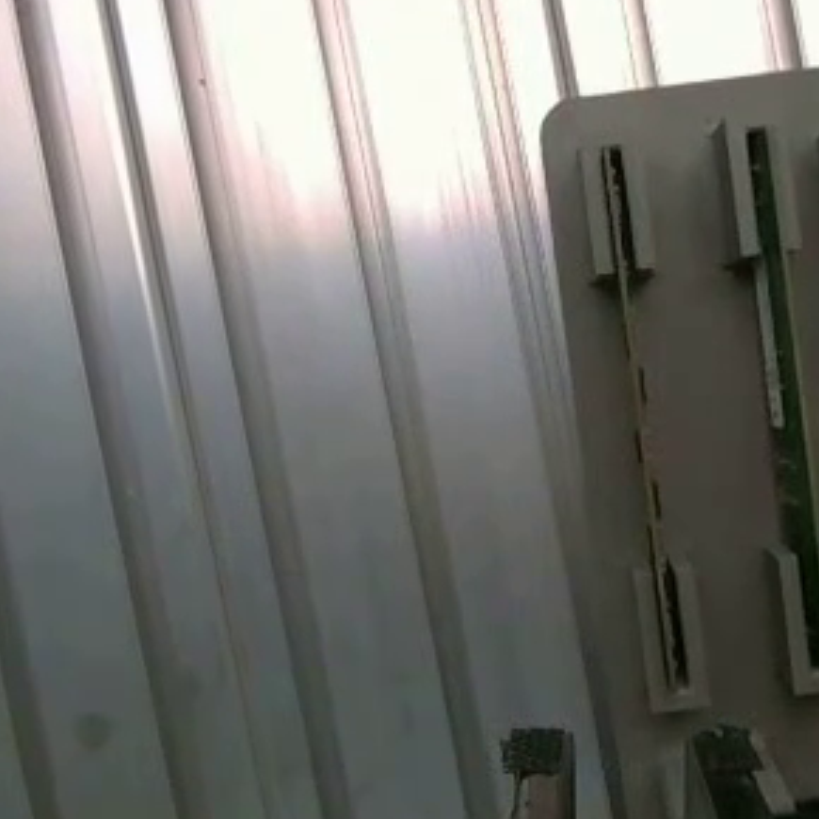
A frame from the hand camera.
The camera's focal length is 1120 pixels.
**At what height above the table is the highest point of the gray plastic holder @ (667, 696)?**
Roughly 29 millimetres

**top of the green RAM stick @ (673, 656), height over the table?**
Roughly 30 millimetres

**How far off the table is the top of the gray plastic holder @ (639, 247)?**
Roughly 31 millimetres

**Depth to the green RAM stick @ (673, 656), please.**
Roughly 279 millimetres

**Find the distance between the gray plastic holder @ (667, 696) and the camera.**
Roughly 278 millimetres

